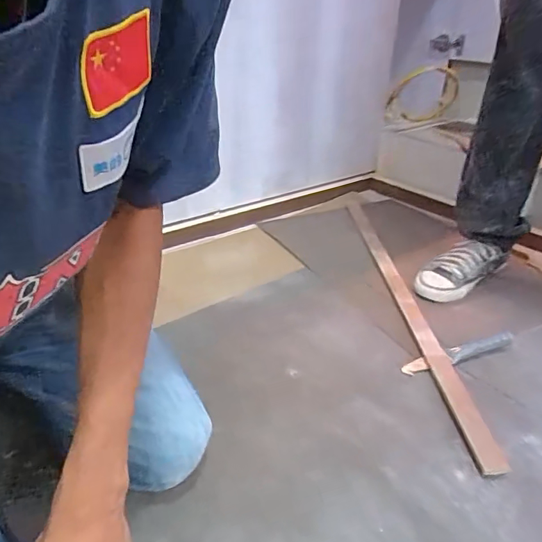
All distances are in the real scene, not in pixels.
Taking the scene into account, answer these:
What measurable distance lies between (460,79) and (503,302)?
0.898m

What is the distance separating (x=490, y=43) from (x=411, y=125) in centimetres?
32.9

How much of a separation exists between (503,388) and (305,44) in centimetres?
91.0

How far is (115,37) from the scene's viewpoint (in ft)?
0.788

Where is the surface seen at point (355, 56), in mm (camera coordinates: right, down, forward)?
(225, -569, 1238)

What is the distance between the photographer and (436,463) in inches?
23.49

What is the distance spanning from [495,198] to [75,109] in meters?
0.857

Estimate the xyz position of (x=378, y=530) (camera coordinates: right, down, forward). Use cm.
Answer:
(12.0, 28.8, 52.0)

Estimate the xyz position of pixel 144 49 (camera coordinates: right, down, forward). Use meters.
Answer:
(-0.072, -0.127, 0.267)

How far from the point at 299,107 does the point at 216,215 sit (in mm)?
359

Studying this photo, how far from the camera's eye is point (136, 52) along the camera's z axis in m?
0.262

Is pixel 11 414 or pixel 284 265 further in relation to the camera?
pixel 284 265

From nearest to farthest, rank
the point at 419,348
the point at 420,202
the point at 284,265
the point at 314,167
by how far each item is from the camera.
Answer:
the point at 419,348, the point at 284,265, the point at 314,167, the point at 420,202

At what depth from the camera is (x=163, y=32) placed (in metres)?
0.276

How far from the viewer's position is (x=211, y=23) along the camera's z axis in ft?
0.981

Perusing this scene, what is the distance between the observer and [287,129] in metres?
1.228

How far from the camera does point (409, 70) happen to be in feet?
5.326

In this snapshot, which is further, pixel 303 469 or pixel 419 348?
pixel 419 348

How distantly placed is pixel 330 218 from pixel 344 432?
75.8cm

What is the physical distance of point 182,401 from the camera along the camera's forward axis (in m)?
0.531

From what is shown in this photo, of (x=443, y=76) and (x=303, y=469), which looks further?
(x=443, y=76)

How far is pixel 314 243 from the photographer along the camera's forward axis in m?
1.174

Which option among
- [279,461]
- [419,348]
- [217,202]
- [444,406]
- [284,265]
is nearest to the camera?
[279,461]
